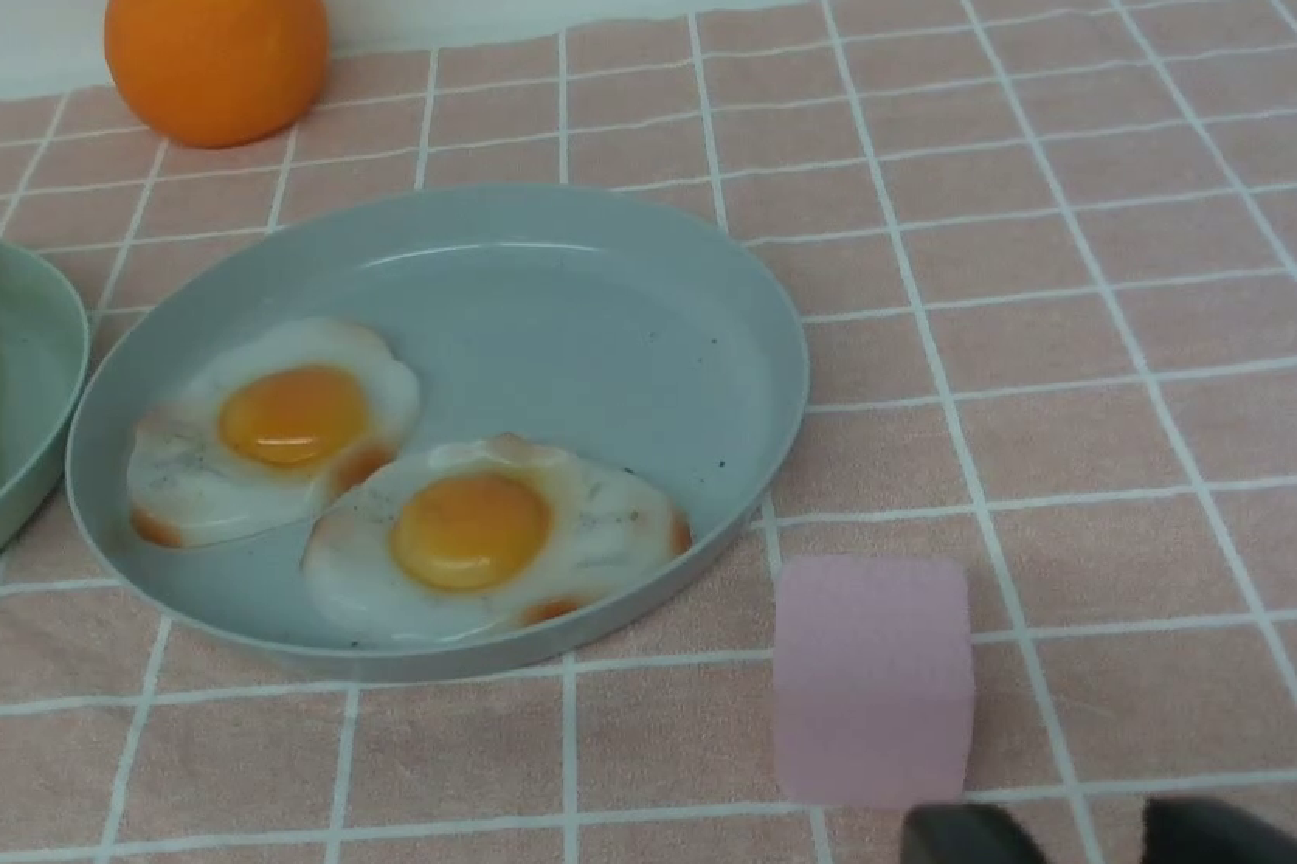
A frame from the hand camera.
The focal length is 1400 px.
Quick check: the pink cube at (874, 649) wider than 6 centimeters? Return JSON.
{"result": false}
